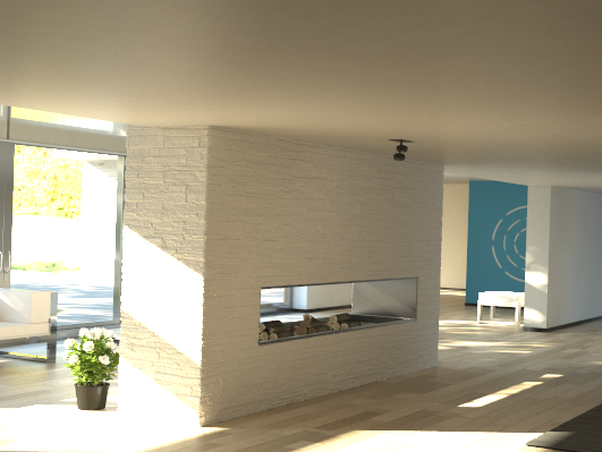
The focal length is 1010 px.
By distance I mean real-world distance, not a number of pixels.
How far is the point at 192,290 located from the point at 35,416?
1366mm

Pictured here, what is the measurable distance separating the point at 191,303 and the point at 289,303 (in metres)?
8.72

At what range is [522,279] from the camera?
55.6 feet

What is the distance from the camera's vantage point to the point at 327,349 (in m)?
7.88

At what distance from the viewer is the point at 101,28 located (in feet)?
11.0

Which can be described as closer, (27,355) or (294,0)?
(294,0)

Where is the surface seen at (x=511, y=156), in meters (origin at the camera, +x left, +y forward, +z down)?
(-1.76, 8.30, -0.58)

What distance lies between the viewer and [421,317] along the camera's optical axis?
30.7 ft

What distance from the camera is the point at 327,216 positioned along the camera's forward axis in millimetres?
7833

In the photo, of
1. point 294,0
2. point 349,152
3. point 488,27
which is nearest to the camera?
point 294,0

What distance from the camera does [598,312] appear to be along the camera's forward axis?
15316 mm

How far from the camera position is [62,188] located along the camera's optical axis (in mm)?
11081

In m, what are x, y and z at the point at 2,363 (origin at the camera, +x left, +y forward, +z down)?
(2.67, 9.21, 1.23)

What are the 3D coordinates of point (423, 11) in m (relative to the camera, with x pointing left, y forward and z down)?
(-0.35, 2.87, -0.62)

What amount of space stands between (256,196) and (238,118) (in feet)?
3.54

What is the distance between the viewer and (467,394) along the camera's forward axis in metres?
8.04

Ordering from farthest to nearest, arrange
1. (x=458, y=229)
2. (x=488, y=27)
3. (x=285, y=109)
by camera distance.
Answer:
(x=458, y=229) > (x=285, y=109) > (x=488, y=27)

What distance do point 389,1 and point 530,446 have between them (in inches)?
161

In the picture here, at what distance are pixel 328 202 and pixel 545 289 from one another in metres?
6.25

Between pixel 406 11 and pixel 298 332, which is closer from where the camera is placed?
pixel 406 11

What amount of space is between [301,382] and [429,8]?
16.7ft

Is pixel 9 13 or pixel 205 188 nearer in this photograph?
pixel 9 13

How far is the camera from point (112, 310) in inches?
464
